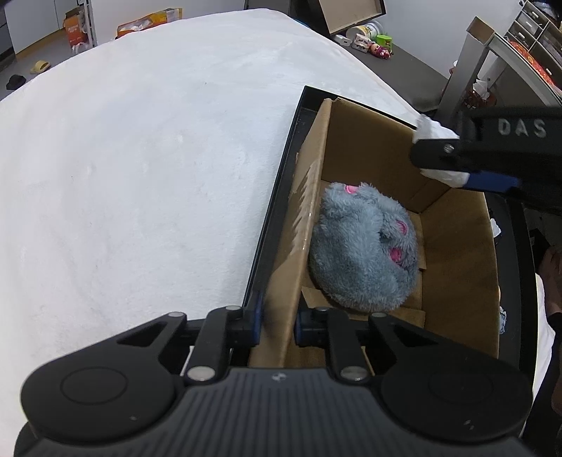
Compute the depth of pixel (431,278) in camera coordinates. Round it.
20 cm.

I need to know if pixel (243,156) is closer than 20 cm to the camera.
No.

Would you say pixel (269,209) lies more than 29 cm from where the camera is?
No.

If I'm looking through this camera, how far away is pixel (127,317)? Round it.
16 cm.

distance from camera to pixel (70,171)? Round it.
20 cm.

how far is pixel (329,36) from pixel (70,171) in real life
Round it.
61 cm.

